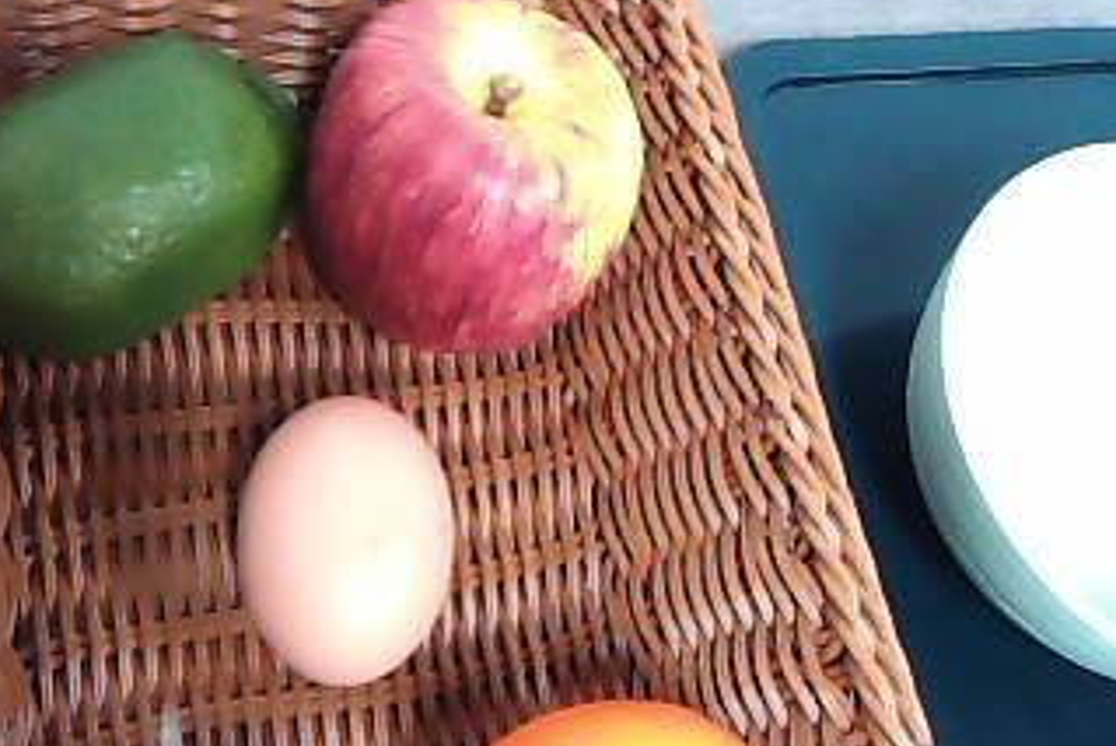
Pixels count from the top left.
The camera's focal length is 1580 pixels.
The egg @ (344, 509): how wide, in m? 0.042
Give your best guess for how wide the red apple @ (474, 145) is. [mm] 67
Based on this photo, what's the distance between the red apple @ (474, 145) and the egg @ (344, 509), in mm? 76
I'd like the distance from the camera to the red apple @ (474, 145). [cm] 31.4
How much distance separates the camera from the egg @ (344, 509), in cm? 31.2
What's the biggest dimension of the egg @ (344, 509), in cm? 5.9
